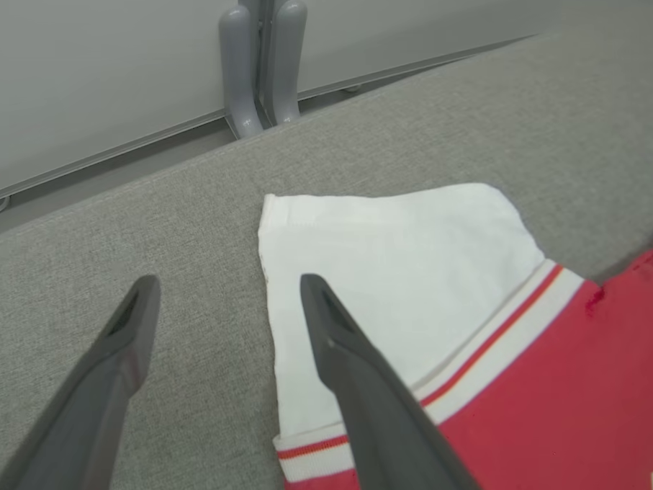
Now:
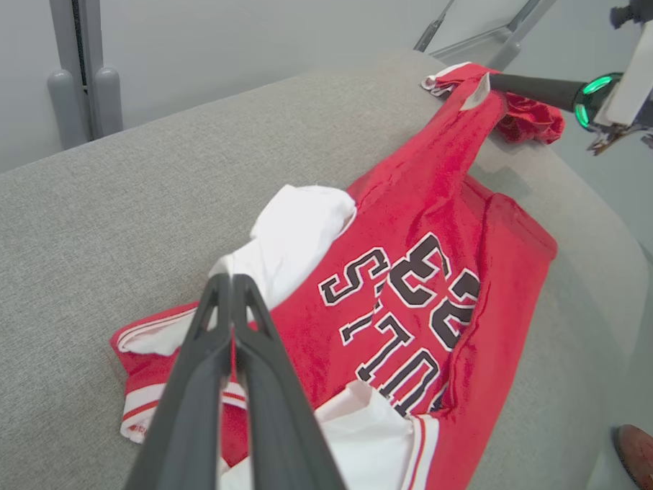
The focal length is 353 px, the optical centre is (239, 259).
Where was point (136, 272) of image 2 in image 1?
hidden
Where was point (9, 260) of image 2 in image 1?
[169, 324]
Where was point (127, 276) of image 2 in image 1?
hidden
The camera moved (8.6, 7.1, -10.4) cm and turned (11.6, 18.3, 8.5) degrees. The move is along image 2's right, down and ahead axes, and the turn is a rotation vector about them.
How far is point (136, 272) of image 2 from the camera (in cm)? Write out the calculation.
Match in image 1: hidden, so can't triangulate
Estimated depth ≈ 26.2 cm
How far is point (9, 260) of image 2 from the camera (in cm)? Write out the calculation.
Match in image 1: (169, 324)
Lens distortion: small
Without the rotation = (169, 324) rotated by (-11.6, -18.3, -8.5) degrees = (48, 437)
Shift in y = 437 - 260 = 177 px
Pixels from centre = 437 - 259 = 178 px
Depth = (focal length · move down - pixels from centre · move ahead) / shift = (353 · 7.1 - 178 · (-10.4)) / 177 = (2506.3 - (-1851.2)) / 177 = 4357.5 / 177 = 24.6 cm
